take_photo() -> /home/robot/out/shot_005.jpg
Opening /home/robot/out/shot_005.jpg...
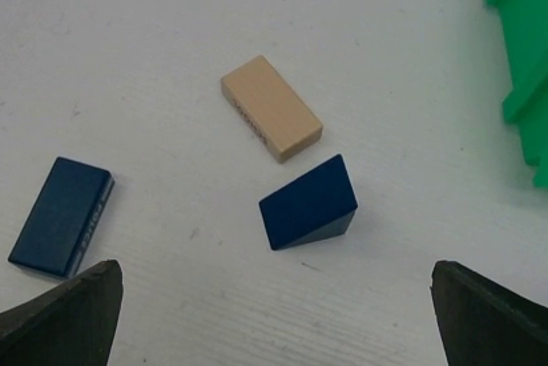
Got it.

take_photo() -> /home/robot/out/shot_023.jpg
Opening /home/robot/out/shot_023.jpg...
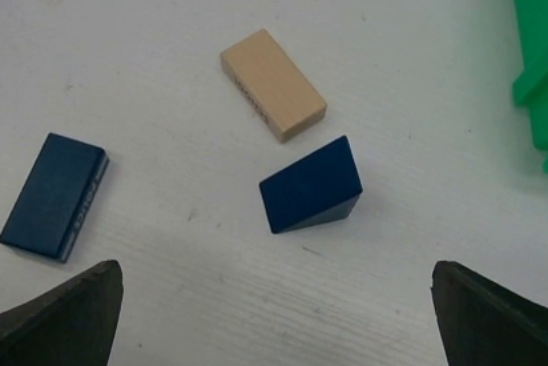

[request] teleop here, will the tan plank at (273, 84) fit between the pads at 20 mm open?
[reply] No.
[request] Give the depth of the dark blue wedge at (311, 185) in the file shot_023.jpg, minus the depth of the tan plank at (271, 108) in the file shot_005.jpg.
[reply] -39 mm.
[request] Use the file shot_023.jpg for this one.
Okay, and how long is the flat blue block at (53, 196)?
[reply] Approx. 58 mm.
